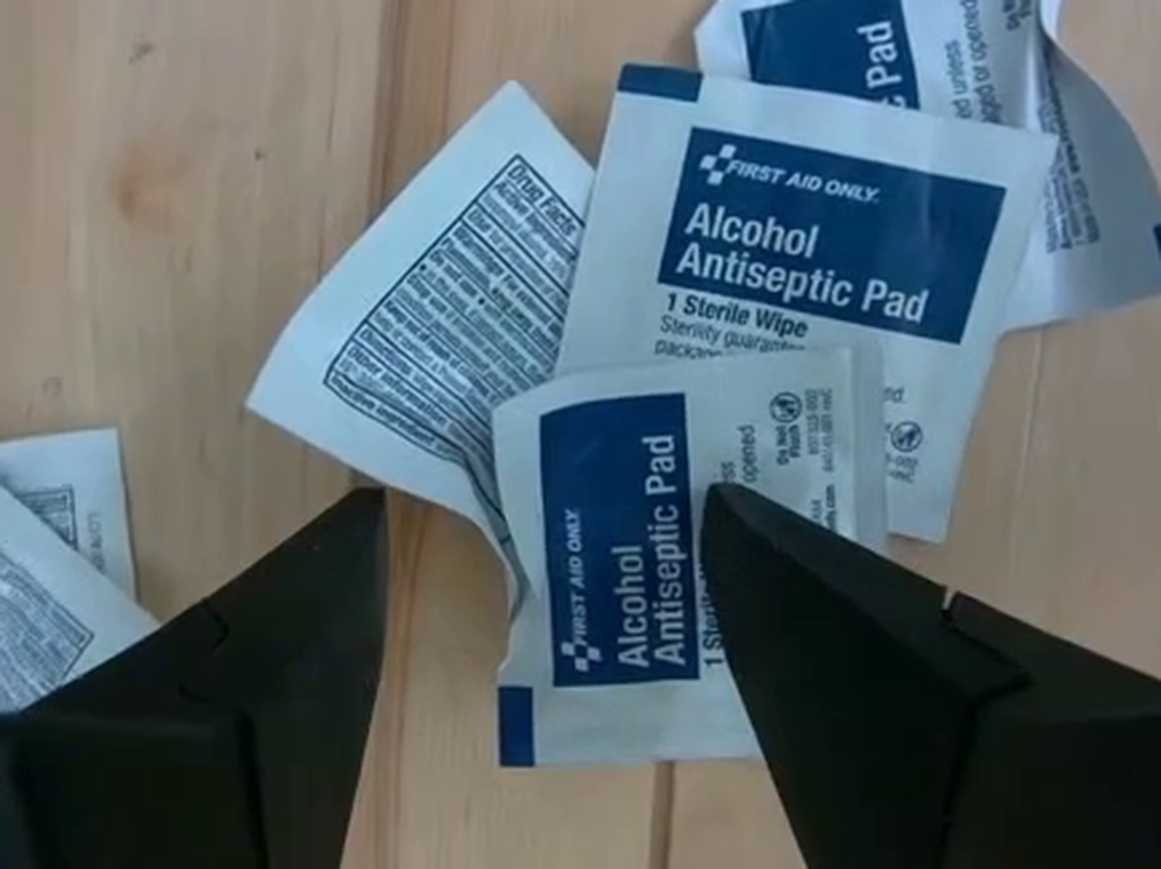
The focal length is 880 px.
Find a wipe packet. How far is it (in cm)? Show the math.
Location: (616, 439)
Edges: (688, 362), (695, 758)
Apparent size = sqrt((695 - 688)^2 + (758 - 362)^2) = 396 px
Actual size ≈ 5.0 cm
Depth = focal length * actual size / apparent size = 880 * 5.0 / 396 = 11.1 cm
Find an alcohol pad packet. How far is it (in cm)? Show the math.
Location: (806, 220)
Edges: (586, 232), (997, 340)
Apparent size = sqrt((997 - 586)^2 + (340 - 232)^2) = 425 px
Actual size ≈ 4.9 cm
Depth = focal length * actual size / apparent size = 880 * 4.9 / 425 = 10.1 cm
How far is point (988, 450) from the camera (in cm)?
10.5
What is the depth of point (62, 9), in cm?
12.1
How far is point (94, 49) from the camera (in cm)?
12.1
